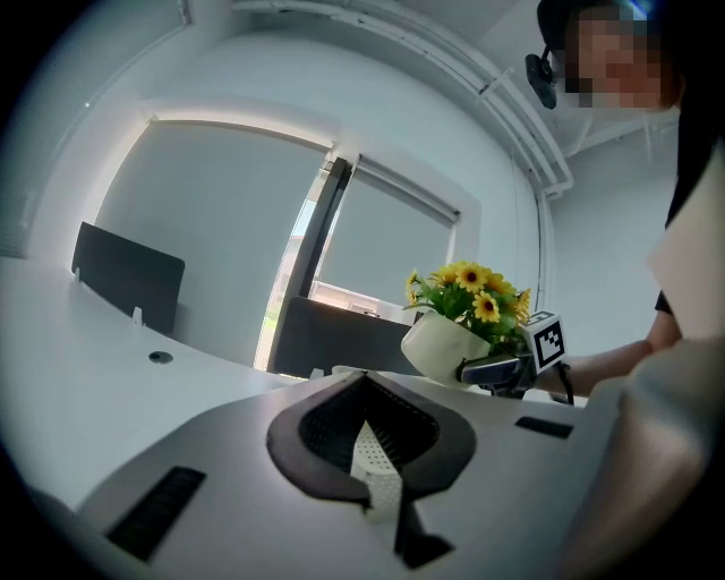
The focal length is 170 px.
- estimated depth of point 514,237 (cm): 96.5
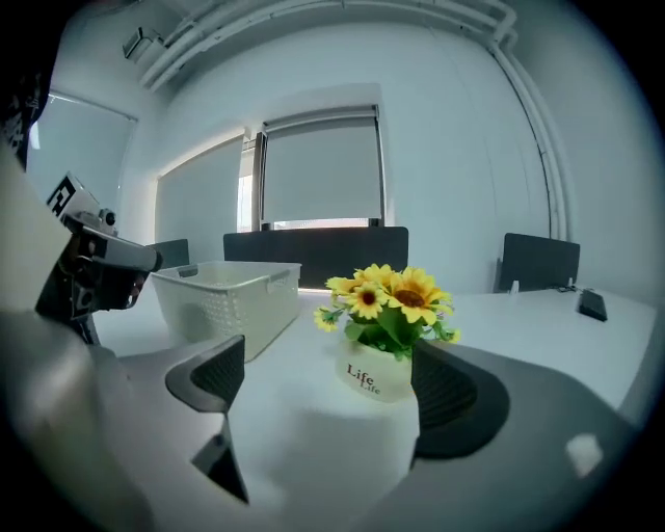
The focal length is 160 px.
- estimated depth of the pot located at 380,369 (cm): 16.0
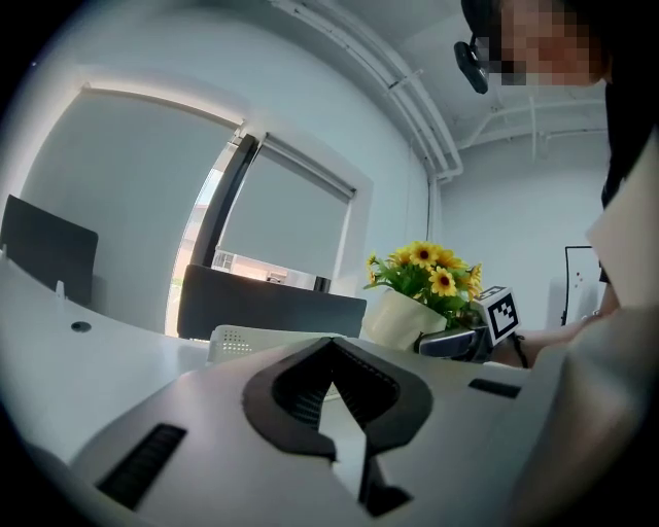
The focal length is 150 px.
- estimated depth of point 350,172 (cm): 90.9
